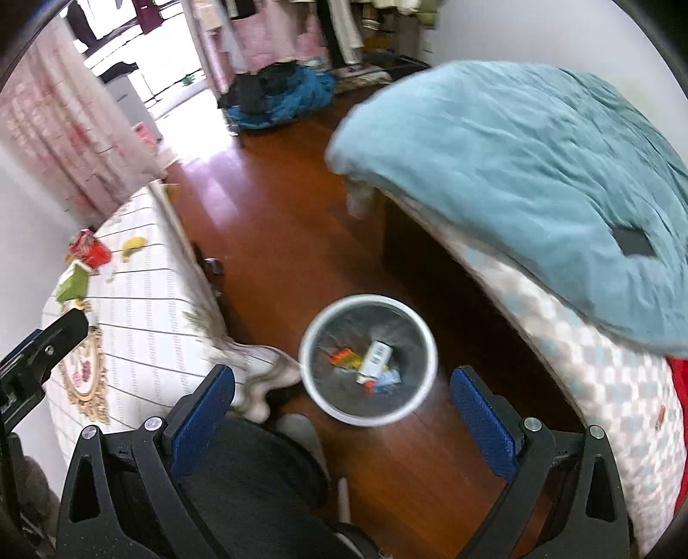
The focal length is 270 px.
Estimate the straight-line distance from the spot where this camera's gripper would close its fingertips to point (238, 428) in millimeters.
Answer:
275

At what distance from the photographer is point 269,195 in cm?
102.8

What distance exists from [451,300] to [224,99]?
153.4 centimetres

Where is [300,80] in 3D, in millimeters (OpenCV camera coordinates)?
(-216, -1103, 1054)

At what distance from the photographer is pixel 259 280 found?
0.868 meters

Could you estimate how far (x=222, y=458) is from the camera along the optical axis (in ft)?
0.780

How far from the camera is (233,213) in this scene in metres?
1.009

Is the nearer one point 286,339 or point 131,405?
point 131,405

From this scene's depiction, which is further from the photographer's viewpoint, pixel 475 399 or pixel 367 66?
pixel 367 66

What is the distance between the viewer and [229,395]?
100 mm

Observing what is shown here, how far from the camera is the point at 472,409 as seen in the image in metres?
0.085

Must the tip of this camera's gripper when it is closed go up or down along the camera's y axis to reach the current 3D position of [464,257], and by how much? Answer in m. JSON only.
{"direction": "up", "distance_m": 0.085}

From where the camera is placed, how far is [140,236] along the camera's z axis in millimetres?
446

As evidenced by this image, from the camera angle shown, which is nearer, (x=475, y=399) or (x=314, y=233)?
(x=475, y=399)

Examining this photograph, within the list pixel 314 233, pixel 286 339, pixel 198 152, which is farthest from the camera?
pixel 198 152

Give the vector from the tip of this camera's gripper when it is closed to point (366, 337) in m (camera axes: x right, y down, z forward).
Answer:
(0.059, 0.076, 0.512)

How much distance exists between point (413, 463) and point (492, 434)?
2.294ft

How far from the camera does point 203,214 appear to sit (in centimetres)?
103.1

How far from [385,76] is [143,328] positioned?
1.925m

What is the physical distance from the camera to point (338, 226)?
3.048ft

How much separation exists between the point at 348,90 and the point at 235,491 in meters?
1.918

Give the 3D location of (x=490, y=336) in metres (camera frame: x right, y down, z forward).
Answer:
(0.455, 0.140, 0.716)

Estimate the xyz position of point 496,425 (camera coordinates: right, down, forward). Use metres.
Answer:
(0.049, 0.042, 0.066)

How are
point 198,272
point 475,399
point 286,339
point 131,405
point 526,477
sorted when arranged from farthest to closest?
point 286,339 > point 198,272 > point 131,405 > point 475,399 > point 526,477

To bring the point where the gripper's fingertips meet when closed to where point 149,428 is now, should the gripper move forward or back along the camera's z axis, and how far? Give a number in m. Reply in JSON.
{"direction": "back", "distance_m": 0.069}

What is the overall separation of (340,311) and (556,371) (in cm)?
40.6

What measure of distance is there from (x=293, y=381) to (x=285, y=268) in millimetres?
508
